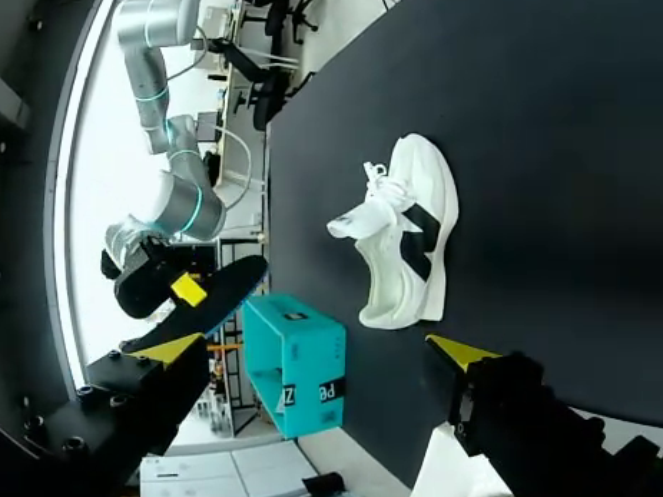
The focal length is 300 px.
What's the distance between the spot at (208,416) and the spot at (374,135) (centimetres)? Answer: Approximately 375.8 cm
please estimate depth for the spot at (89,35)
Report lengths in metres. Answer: Approximately 1.932 m
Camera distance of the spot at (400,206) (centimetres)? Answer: Approximately 40.3 cm
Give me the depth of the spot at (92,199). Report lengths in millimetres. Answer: Approximately 2571 mm
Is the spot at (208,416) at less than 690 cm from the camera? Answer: Yes
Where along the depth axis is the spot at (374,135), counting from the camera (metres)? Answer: Approximately 0.573 m
